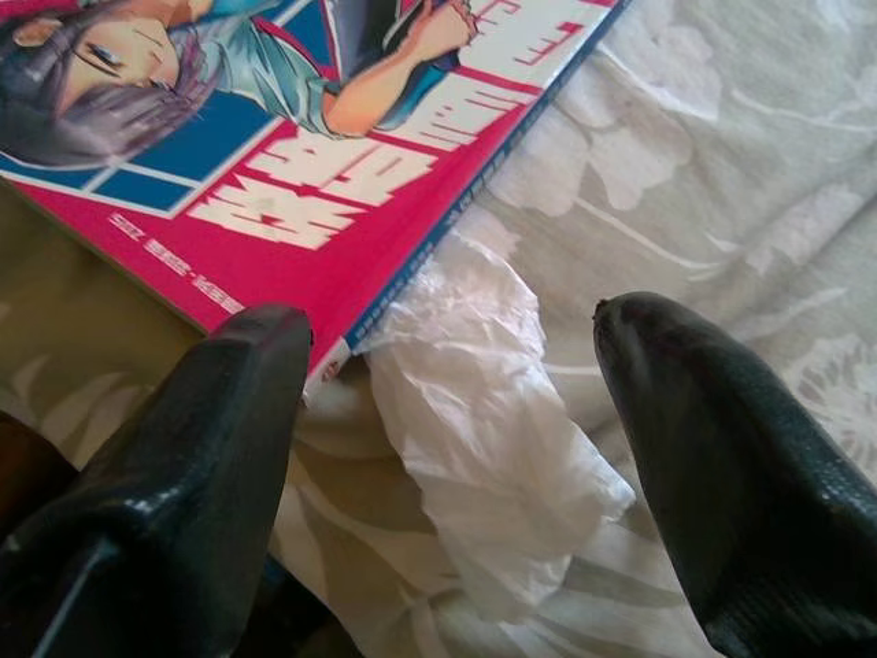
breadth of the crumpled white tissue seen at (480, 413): 3.7 centimetres.
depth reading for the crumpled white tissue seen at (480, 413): 12.2 centimetres.
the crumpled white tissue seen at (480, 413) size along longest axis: 7.6 centimetres.
